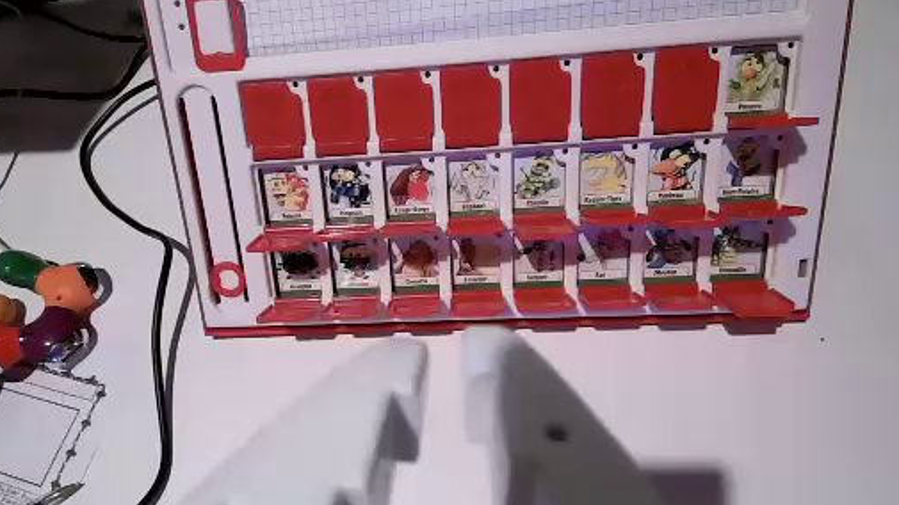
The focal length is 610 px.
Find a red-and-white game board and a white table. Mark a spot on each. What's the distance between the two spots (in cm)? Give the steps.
Red-and-white game board: at (499, 111), depth ≈ 28.7 cm
White table: at (889, 466), depth ≈ 28.0 cm
Difference across the image ≈ 24.0 cm
Depth difference = 28.7 − 28.0 = 0.7 cm
Straight-line distance = √(difference across the image² + depth difference²) = √(24.0² + 0.7²) = 24.0 cm
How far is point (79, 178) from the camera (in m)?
0.411
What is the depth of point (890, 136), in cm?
34.8
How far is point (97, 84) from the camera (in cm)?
44.9
